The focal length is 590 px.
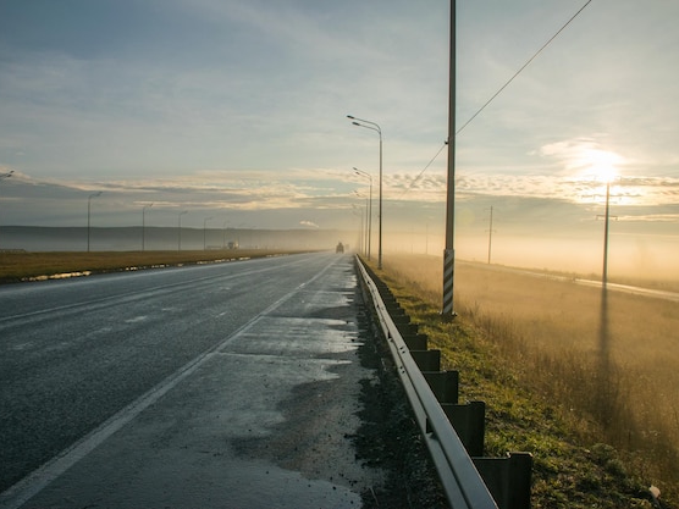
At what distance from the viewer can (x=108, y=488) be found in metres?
3.95

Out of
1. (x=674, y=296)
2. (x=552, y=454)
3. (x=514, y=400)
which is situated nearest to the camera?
(x=552, y=454)

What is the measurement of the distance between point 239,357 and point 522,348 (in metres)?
6.92

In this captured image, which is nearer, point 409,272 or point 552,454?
point 552,454

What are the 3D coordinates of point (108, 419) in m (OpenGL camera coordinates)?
(-2.22, -1.58, -5.58)

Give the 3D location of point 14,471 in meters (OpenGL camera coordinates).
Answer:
(-2.36, -1.58, -4.21)

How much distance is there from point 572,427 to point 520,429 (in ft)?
2.52

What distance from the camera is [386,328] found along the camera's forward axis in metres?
9.36

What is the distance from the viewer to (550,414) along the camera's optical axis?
256 inches

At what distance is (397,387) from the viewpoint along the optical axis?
718cm

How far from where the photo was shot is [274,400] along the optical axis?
6.52 meters

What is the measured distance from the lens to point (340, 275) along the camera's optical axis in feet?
118

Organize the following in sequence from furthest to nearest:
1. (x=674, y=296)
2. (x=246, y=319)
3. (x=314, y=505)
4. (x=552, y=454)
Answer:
(x=674, y=296)
(x=246, y=319)
(x=552, y=454)
(x=314, y=505)

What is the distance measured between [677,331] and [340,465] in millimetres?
19558

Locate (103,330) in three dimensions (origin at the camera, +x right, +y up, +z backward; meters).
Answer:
(-4.60, -1.47, -11.32)

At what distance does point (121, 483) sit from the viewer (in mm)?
4041

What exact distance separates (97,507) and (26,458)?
121 cm

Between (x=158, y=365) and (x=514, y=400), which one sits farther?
(x=158, y=365)

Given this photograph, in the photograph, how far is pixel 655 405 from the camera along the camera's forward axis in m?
8.78

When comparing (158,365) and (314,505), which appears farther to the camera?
(158,365)

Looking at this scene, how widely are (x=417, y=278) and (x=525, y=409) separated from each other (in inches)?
1335

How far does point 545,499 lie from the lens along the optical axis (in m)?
3.89

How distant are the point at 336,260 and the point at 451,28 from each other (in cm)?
5674
